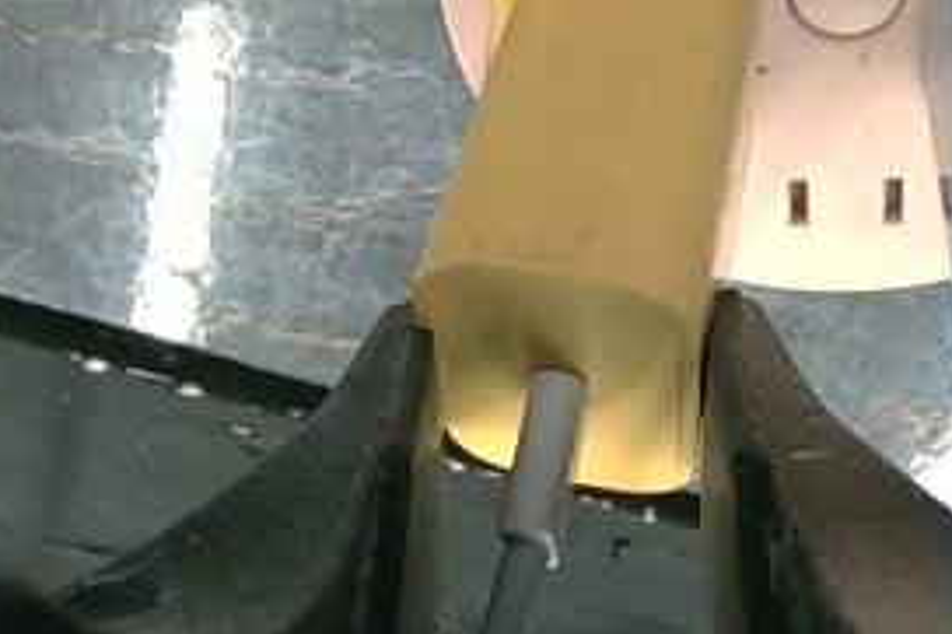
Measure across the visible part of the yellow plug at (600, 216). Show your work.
True span ≈ 2.6 cm
Endpoints: (448, 195), (715, 232)
Span in the image = sqrt((715 - 448)^2 + (232 - 195)^2) = 270 px
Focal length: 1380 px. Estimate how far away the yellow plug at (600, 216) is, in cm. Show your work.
Depth = focal length * true span / span in the image = 1380 * 2.6 / 270 = 13.3 cm
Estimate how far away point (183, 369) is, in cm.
26.9
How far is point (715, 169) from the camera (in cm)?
13.5
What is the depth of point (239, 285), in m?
0.251
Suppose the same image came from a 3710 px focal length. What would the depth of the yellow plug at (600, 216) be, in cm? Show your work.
Depth = focal length * true span / span in the image = 3710 * 2.6 / 270 = 35.7 cm
